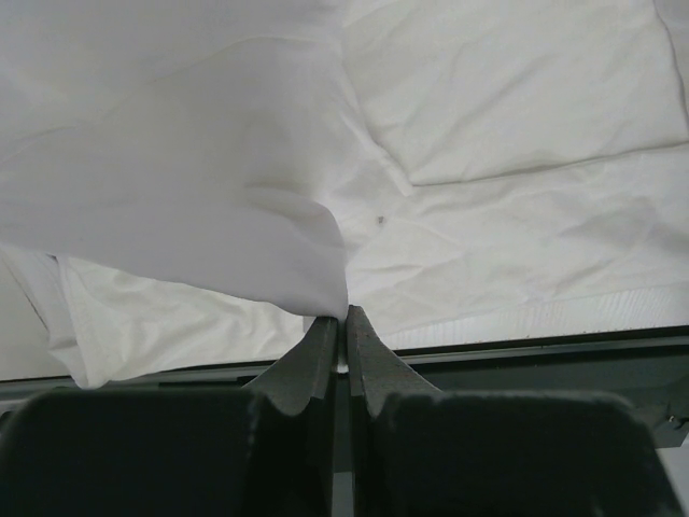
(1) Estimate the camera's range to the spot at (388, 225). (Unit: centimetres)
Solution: Approximately 25.5 centimetres.
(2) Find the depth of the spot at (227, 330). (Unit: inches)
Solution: Around 11.6 inches.
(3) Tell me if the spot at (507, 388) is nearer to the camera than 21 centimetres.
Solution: no
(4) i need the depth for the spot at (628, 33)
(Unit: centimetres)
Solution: 20.3 centimetres.
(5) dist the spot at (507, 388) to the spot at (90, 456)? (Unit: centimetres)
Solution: Approximately 36.2 centimetres.
